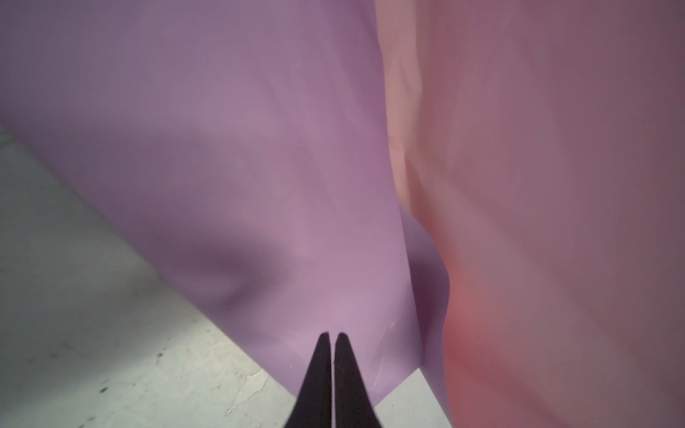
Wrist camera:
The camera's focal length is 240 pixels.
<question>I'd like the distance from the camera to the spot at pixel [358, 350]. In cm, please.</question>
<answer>17</answer>
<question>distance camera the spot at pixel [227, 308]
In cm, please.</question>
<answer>13</answer>
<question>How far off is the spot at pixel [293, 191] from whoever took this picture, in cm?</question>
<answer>13</answer>
